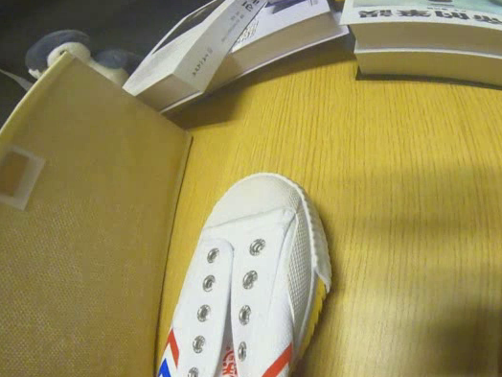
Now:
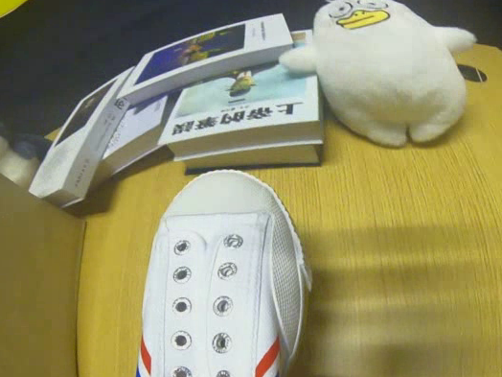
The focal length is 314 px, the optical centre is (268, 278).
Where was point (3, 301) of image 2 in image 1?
[46, 232]
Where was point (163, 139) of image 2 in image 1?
[346, 21]
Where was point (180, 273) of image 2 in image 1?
moved
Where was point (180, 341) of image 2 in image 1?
moved
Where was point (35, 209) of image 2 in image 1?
[122, 109]
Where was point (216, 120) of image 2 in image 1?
[428, 13]
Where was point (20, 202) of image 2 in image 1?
[101, 96]
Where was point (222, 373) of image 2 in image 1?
moved
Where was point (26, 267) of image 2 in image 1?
[96, 182]
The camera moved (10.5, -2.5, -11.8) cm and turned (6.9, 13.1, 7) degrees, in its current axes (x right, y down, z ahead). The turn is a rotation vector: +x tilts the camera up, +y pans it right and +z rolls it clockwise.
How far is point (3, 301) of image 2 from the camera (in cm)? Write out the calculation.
Match in image 1: (46, 232)
Lens distortion: too large to triangulate
Depth: about 24.4 cm
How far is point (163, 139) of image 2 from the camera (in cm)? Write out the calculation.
Match in image 1: (346, 21)
Lens distortion: too large to triangulate
Depth: about 29.1 cm
